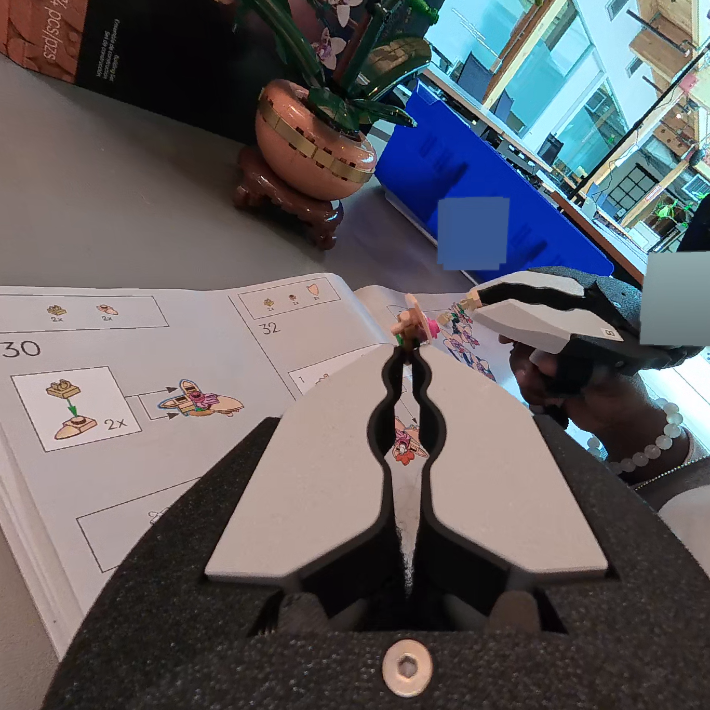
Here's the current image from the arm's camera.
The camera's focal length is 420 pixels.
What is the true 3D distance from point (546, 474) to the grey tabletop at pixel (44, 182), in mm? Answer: ~242 mm
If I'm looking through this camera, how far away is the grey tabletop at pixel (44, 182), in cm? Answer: Approximately 21.2 cm.
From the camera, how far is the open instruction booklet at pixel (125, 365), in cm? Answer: Depth: 16.6 cm.
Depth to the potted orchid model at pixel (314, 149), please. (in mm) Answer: It's about 264 mm away.
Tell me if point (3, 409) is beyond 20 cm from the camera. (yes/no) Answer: No
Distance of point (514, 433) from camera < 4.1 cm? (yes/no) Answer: No
